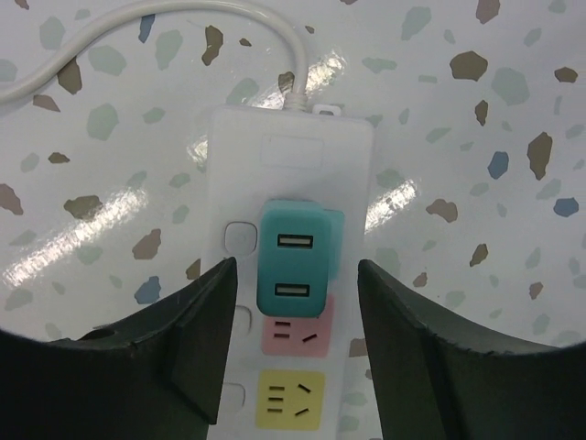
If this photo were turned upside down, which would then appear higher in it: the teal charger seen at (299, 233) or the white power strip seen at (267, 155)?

The teal charger

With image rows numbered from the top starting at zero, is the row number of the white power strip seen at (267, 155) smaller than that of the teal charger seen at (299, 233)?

Yes

